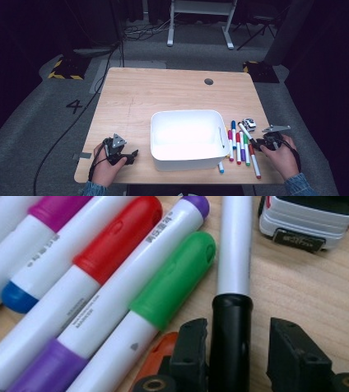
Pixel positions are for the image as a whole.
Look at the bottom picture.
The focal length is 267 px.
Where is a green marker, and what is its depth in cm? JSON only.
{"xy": [158, 296], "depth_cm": 10.9}
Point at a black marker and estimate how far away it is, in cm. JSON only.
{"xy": [232, 296], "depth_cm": 9.2}
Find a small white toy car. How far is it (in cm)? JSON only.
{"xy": [314, 205], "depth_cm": 10.8}
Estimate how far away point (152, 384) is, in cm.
6.8
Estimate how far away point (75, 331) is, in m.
0.103
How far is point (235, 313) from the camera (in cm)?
9.0
